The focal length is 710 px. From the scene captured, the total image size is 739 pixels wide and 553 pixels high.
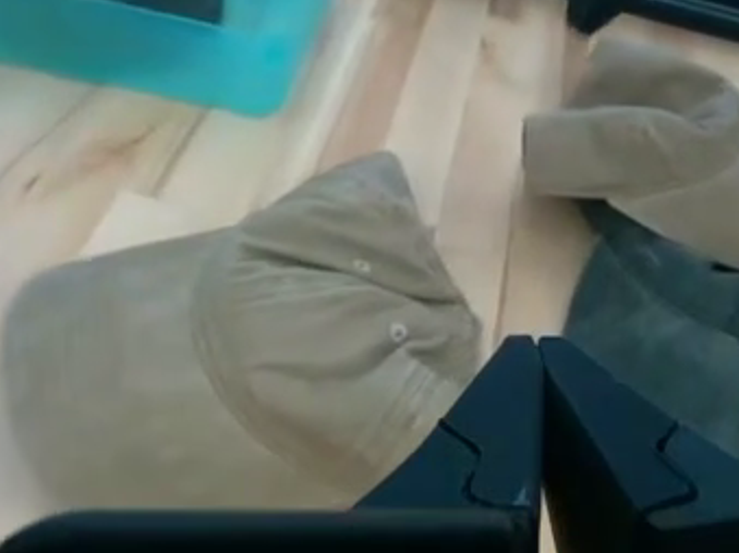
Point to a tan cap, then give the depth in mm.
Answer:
(694, 170), 373 mm

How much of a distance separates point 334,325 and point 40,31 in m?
0.273

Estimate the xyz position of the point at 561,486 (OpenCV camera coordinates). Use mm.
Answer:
(23, 26, 84)

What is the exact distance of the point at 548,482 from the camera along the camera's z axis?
8.9cm

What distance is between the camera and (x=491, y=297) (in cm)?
39.2

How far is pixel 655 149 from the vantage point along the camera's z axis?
37.0cm

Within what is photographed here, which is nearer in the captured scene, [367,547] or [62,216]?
[367,547]

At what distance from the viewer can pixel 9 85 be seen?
1.507ft

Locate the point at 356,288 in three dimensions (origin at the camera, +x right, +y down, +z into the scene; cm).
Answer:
(-0.5, 0.5, 32.8)

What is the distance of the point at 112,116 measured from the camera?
1.478ft

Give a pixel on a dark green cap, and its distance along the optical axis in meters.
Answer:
(735, 355), 0.329 meters

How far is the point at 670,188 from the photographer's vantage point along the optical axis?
14.75 inches

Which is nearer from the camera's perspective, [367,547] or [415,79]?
[367,547]

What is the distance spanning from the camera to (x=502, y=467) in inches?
2.54

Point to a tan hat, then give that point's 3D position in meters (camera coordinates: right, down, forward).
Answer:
(249, 334), at (-0.048, 0.024, 0.305)

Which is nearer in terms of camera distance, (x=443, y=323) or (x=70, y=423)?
(x=70, y=423)

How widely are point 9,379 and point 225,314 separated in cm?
8.3

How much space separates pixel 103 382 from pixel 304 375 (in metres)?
0.079

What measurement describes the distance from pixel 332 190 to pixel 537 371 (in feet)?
0.905

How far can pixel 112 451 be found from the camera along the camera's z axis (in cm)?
29.8

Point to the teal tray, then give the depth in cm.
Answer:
(105, 5), 41.2 cm
